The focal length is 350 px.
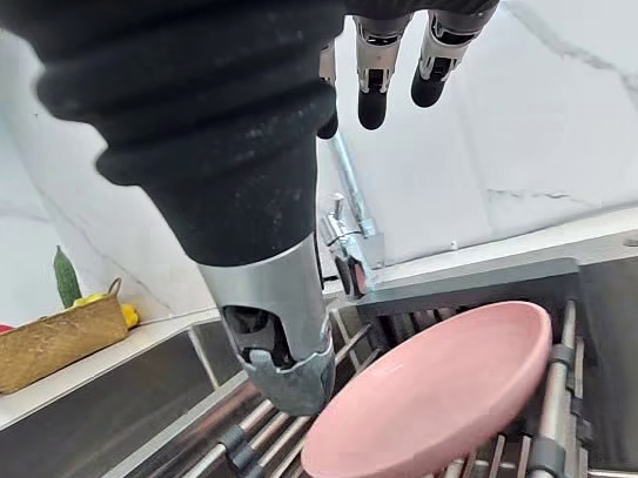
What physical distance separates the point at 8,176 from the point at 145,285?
0.470 m

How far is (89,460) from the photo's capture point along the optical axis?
49.4cm

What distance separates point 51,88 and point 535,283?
328mm

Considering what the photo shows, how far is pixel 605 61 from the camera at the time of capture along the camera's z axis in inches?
14.14

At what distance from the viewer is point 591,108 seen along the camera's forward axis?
369 millimetres

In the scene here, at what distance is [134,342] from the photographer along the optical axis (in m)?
0.698

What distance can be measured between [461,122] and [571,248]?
0.675 ft

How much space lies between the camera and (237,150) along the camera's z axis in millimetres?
53

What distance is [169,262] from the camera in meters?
0.804

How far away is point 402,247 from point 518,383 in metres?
0.344

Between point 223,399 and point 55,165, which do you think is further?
point 55,165

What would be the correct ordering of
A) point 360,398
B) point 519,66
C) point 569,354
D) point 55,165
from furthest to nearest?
point 55,165 → point 519,66 → point 360,398 → point 569,354

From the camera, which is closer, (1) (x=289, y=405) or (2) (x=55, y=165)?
(1) (x=289, y=405)

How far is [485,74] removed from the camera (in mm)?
422

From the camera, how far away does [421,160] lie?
1.560 ft

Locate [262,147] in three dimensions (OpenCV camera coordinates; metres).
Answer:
(-0.008, -0.014, 0.054)

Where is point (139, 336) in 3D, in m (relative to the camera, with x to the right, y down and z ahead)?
(-0.375, 0.205, 0.743)
